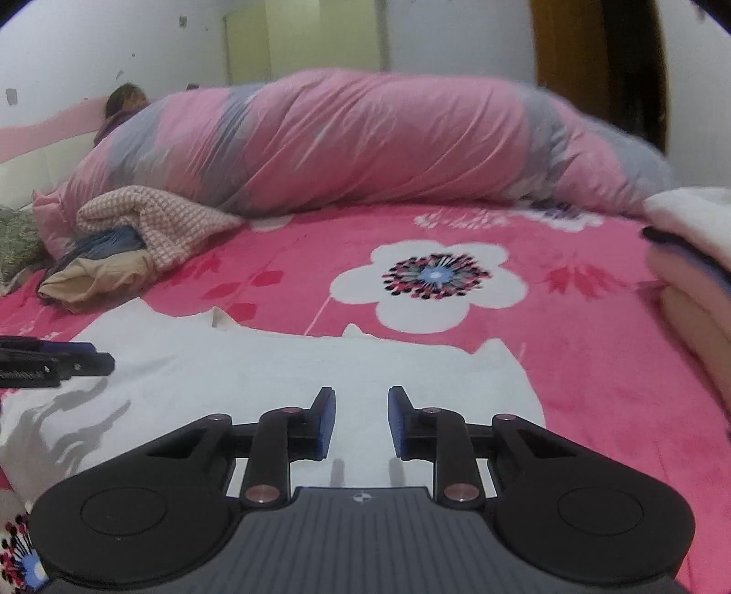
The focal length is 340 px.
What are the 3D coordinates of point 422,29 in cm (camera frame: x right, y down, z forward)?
(39.8, -193.6, 169.7)

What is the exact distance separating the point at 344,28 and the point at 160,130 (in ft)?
5.47

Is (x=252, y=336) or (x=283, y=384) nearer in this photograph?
(x=283, y=384)

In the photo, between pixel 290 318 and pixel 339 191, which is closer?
pixel 290 318

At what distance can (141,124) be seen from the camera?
539 mm

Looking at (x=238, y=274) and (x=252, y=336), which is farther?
(x=238, y=274)

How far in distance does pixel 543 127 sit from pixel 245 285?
647mm

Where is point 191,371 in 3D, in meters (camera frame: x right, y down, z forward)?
(-0.158, 0.052, 0.285)

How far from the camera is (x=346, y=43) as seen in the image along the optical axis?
5.141ft

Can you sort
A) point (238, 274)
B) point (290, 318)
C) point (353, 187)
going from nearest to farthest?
point (290, 318)
point (238, 274)
point (353, 187)

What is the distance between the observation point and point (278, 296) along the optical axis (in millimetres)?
424

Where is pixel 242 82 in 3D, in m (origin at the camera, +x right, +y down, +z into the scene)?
(-0.786, -1.514, 1.754)

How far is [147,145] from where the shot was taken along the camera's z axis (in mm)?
543

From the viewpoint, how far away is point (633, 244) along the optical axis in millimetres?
487

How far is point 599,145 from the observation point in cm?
59.6

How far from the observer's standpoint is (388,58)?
5.814ft

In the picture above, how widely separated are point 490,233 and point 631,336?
0.30 metres

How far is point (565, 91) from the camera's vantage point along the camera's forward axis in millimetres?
1499

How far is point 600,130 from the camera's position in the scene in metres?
0.63

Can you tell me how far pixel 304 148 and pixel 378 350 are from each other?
45.2 cm

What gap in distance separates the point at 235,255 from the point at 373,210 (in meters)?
0.28

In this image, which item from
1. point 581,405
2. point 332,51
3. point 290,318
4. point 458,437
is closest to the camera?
point 458,437

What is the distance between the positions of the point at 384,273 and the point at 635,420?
0.34 metres
